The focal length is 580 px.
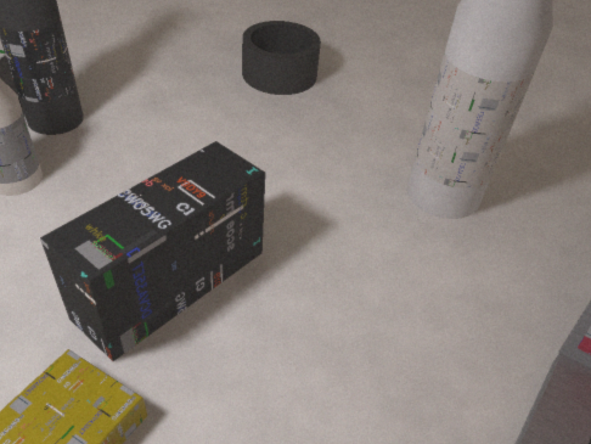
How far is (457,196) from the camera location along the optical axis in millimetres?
558

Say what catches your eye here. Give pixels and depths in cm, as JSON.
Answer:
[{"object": "box", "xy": [57, 433], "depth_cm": 35.7}]

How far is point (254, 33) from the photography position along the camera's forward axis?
73.8cm

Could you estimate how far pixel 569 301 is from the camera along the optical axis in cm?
51.0

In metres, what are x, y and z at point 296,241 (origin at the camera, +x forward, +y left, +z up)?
(0.539, 0.000, -0.019)

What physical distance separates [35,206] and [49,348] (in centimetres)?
17.0

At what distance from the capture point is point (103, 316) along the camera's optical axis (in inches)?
15.52

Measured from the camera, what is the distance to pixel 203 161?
0.464 m

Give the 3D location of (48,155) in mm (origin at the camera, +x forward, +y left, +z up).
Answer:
(606, 259, 68)

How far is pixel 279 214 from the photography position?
0.565m

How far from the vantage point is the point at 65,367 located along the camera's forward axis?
393mm

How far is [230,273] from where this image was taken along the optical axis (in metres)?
0.498
